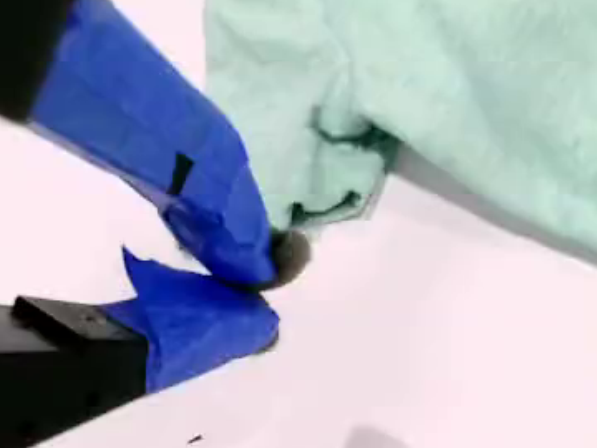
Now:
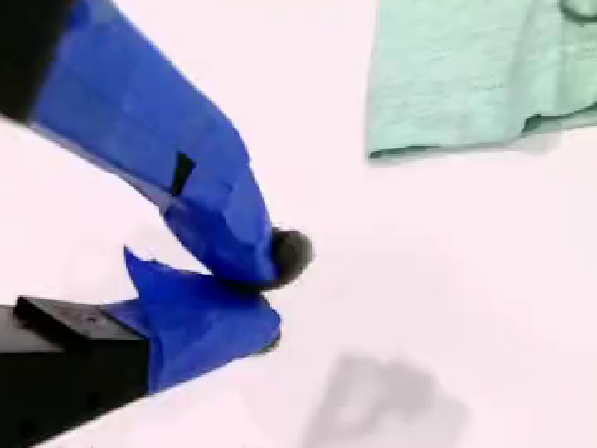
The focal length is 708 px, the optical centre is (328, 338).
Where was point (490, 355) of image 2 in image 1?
[246, 368]
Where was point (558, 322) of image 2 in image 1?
[296, 343]
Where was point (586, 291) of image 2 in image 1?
[319, 321]
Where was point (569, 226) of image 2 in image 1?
[318, 276]
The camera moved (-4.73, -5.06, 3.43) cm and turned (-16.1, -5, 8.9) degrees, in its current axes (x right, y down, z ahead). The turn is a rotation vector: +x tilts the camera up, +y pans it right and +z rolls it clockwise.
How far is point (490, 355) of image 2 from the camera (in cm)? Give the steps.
In image 1: (246, 368)
Lens distortion: small
Without the rotation = (246, 368) rotated by (16.1, 5, -8.9) degrees = (297, 175)
Disparity in x = 297 - 490 = -193 px
Pixels from centre = 297 - 328 = -31 px
Depth = (focal length × move right - pixels from centre × move ahead) / disparity = (708 × (-4.73) - (-31) × 3.43) / (-193) = (-3348.84 - (-106.33)) / (-193) = -3242.51 / (-193) = 16.8 cm
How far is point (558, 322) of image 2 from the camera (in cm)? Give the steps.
In image 1: (296, 343)
Lens distortion: small
Without the rotation = (296, 343) rotated by (16.1, 5, -8.9) degrees = (343, 140)
Disparity in x = 343 - 558 = -215 px
Pixels from centre = 343 - 328 = 15 px
Depth = (focal length × move right - pixels from centre × move ahead) / disparity = (708 × (-4.73) - 15 × 3.43) / (-215) = (-3348.84 - 51.45) / (-215) = -3400.29 / (-215) = 15.8 cm
